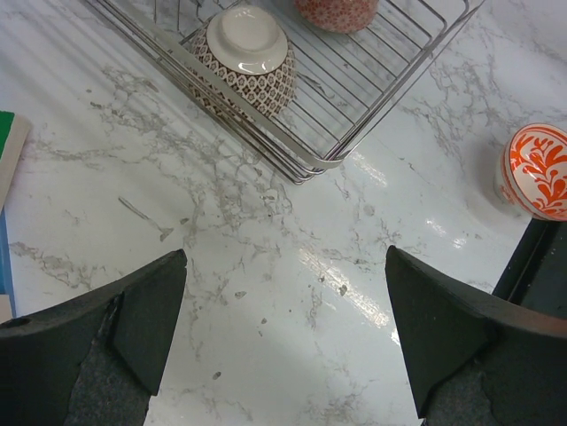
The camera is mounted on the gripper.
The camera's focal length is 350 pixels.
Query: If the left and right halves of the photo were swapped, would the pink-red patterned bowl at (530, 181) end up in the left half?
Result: yes
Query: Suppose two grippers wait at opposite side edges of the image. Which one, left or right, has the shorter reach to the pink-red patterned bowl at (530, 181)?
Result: right
